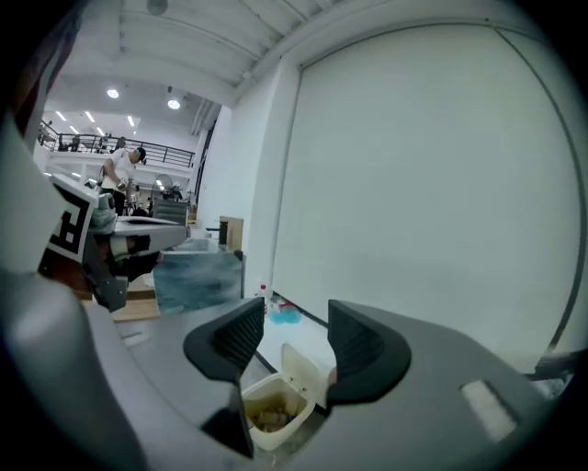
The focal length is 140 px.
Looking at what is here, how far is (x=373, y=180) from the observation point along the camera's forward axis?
1.769 feet

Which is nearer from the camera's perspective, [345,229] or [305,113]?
[345,229]

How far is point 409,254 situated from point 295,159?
0.839 m

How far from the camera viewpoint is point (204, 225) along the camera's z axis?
1.873 metres

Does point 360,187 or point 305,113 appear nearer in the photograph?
point 360,187

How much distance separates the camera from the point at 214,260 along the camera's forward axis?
700 millimetres

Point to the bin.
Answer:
(270, 412)

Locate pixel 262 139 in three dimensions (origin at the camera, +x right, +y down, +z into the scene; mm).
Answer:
(-220, -620, 806)

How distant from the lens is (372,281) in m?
0.536

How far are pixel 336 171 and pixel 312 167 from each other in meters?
0.167

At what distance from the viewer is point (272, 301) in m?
0.972

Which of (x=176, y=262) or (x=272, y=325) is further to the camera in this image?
(x=272, y=325)

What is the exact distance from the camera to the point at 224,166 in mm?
1350

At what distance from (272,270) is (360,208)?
2.406 ft

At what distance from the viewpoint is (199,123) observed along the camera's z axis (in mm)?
3961

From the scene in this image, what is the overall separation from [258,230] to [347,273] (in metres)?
0.591

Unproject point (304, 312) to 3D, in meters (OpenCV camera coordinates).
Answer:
(0.062, 0.552, 0.891)

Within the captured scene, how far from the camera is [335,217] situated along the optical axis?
2.189ft
